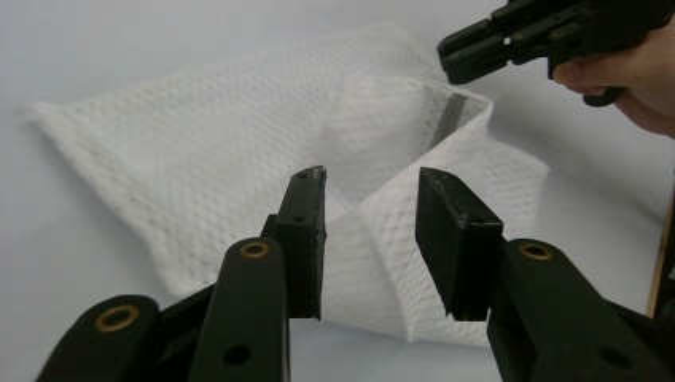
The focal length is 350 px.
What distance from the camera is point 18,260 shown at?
0.14 m

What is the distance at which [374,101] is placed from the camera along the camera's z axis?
227mm

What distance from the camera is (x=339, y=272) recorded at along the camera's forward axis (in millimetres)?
156

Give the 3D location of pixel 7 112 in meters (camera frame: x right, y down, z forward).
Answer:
(-0.160, -0.038, 0.166)

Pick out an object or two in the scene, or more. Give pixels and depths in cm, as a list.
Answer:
- cloth (241, 167): 19.8 cm

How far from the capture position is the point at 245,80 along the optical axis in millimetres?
227

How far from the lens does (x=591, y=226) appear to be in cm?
30.1

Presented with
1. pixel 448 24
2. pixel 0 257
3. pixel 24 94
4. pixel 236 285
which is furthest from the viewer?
pixel 448 24

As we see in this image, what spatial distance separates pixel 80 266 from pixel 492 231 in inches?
6.56

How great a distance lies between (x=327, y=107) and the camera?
24.3cm

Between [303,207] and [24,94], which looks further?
[24,94]

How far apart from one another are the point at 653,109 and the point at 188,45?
32.5 cm

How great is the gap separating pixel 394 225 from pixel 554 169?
23.7 cm

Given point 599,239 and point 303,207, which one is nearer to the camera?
point 303,207

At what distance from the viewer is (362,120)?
0.739ft

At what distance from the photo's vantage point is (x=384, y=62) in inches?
11.39

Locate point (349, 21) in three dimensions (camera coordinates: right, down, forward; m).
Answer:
(0.010, -0.146, 0.295)

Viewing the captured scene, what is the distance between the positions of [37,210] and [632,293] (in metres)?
0.41
